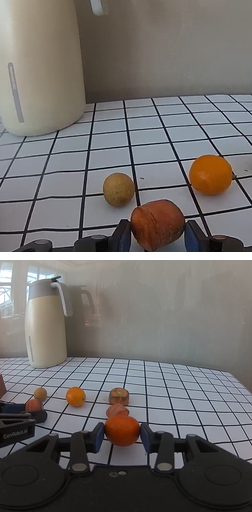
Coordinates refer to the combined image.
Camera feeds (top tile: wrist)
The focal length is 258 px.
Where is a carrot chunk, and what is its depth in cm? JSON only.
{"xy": [158, 224], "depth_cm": 14.1}
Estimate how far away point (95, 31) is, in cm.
37.8
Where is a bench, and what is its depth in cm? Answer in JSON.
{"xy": [227, 120], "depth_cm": 34.9}
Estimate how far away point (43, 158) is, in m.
0.269
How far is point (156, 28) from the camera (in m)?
0.391
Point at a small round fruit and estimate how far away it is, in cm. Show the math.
Location: (118, 190)
Endpoints: (115, 172), (121, 207)
Span in the image = √((121 - 115)² + (207 - 172)²) = 36 px
Real span ≈ 2.7 cm
Distance from the camera = focal length · real span / span in the image = 258 · 2.7 / 36 = 19.4 cm
